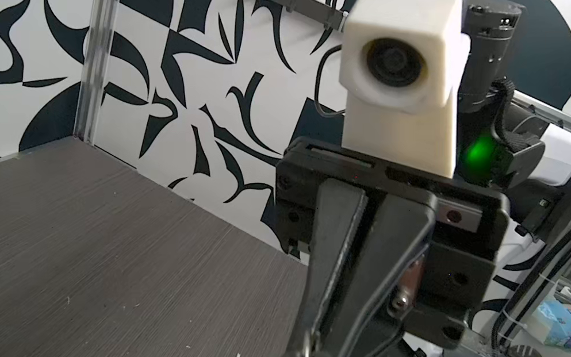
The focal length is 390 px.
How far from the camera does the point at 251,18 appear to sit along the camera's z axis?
0.759 metres

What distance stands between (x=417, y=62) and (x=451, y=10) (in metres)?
0.018

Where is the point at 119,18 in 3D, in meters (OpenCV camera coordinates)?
(-0.362, -0.331, 0.846)

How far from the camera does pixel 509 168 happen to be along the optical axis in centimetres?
25.9

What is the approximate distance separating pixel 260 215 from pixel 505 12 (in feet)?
2.428

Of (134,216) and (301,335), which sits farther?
(134,216)

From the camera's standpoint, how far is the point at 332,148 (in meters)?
0.188

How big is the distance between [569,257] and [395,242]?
0.723 meters

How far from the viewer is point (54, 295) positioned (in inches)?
21.87

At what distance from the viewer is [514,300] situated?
2.455 ft

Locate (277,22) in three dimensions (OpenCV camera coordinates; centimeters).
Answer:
(-1.4, -28.8, 74.5)

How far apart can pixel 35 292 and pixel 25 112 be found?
403mm

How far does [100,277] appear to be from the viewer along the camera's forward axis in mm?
606

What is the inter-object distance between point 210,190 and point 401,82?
2.677ft

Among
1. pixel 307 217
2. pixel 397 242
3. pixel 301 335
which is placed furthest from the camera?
pixel 307 217

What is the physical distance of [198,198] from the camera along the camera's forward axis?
0.930m

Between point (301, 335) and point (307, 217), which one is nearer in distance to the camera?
point (301, 335)

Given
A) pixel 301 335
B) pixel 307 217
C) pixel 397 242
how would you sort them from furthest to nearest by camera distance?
1. pixel 307 217
2. pixel 397 242
3. pixel 301 335

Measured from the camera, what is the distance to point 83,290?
0.579 m

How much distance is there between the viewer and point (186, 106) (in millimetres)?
864

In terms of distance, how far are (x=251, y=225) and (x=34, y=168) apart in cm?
44.7

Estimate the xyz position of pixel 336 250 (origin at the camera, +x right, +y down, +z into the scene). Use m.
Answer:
(0.020, 0.025, 0.145)

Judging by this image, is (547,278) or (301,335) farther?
(547,278)
